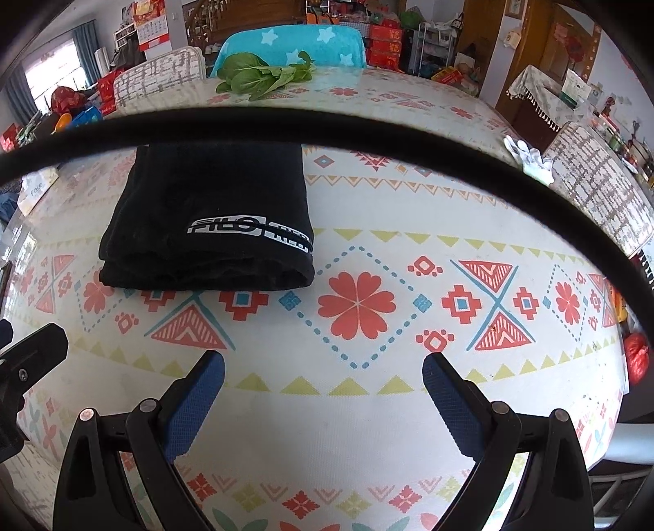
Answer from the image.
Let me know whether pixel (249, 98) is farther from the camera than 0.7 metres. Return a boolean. False
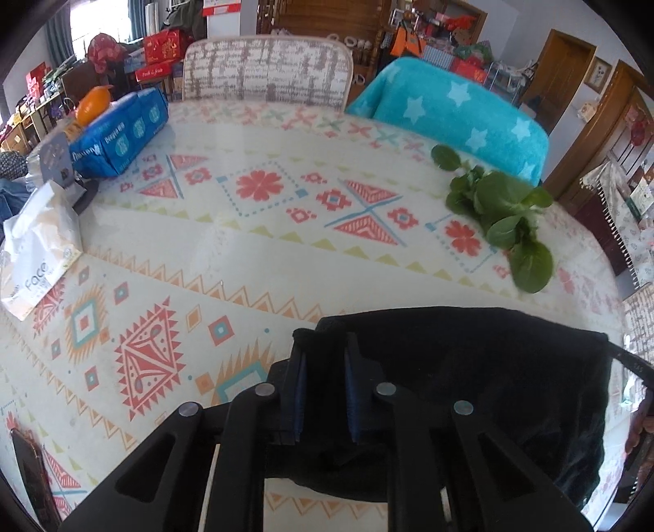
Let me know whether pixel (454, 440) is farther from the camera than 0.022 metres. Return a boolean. True
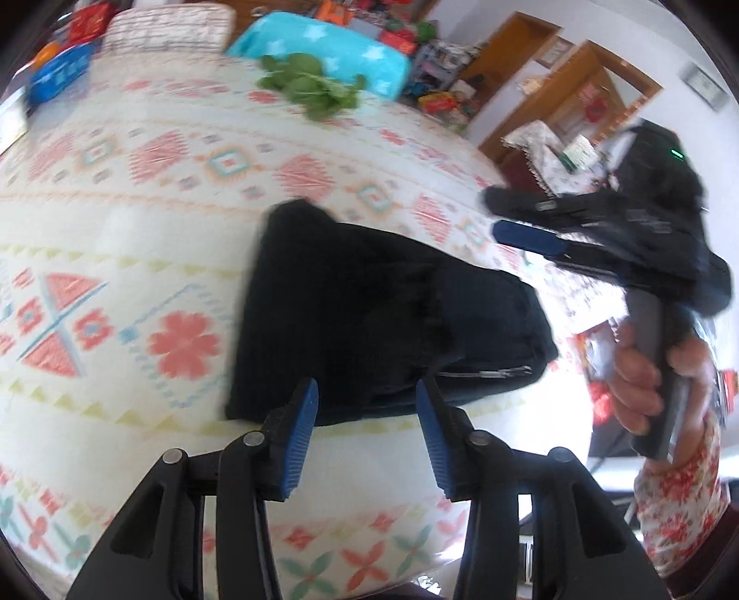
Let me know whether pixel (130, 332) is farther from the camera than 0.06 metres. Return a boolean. True
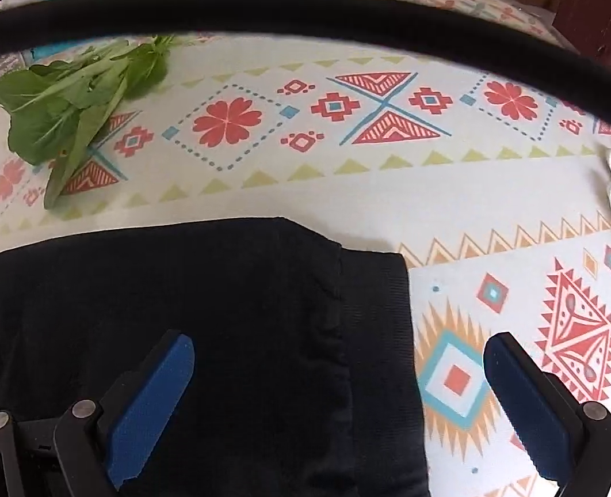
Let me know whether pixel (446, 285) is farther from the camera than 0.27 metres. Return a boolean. False
